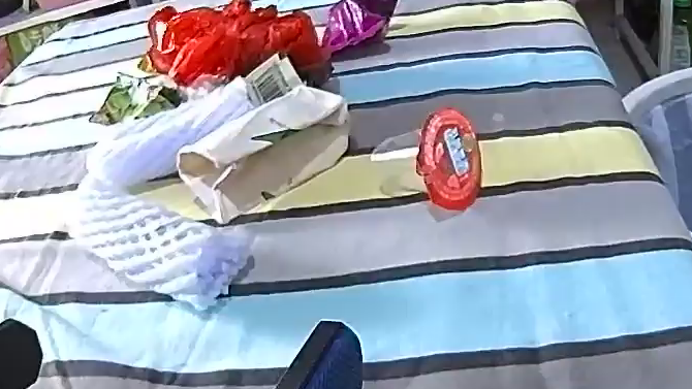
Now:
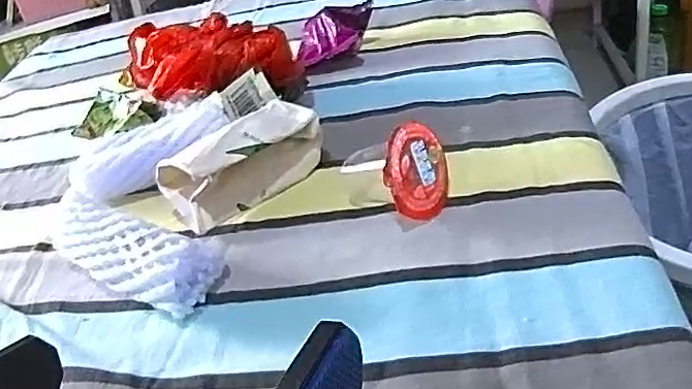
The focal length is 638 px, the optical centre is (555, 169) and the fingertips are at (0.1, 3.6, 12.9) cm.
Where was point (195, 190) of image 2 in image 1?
[218, 177]
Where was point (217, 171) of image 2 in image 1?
[241, 158]
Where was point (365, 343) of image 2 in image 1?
[372, 341]
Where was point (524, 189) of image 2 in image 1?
[560, 179]
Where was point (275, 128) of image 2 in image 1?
[302, 114]
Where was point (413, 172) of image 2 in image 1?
[446, 160]
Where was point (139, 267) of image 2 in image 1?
[160, 257]
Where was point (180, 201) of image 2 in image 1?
[202, 189]
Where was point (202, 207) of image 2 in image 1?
[226, 196]
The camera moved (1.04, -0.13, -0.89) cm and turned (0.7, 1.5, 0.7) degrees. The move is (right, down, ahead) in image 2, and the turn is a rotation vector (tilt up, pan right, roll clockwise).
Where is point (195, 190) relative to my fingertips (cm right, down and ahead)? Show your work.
Match in image 1: (218, 177)
Lens distortion: too large to triangulate
Estimated depth ≈ 28.8 cm
Right of the camera ≈ -18.4 cm
Down from the camera ≈ 1.1 cm
From the fingertips = (right, down, depth) - fingertips = (-18.4, 1.1, 28.8) - (0.1, 3.6, 12.9) = (-18.5, -2.5, 15.9) cm
Would closing now pinch that exact spot? no
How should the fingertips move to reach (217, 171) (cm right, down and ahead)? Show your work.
Match in image 1: (241, 158)
Lens distortion: too large to triangulate
Estimated depth ≈ 28.1 cm
Right of the camera ≈ -16.6 cm
Down from the camera ≈ 0.1 cm
From the fingertips = (right, down, depth) - fingertips = (-16.6, 0.1, 28.1) - (0.1, 3.6, 12.9) = (-16.7, -3.5, 15.2) cm
Would closing now pinch that exact spot? no
